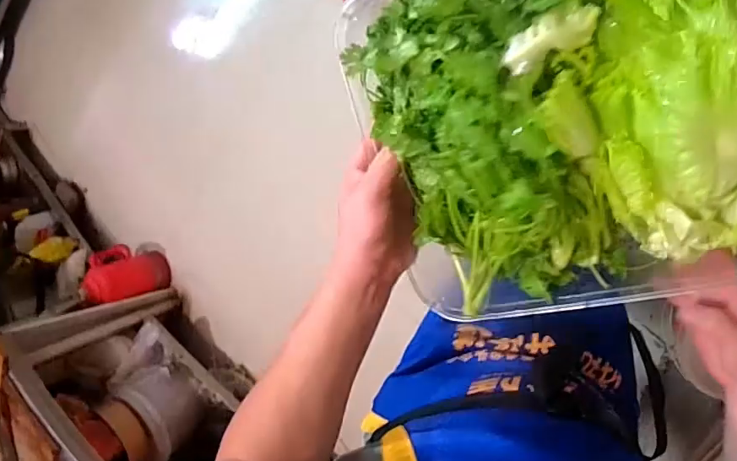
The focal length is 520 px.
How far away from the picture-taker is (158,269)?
1612 millimetres

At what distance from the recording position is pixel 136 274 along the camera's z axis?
150.8 cm

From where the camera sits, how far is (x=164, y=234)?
6.050 ft

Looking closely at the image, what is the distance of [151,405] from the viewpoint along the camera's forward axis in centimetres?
130.3

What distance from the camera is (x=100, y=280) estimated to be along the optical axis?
1437 mm

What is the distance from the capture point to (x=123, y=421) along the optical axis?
126.0 cm

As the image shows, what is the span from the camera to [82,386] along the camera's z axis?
136.0 cm

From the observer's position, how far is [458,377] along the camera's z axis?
0.491m
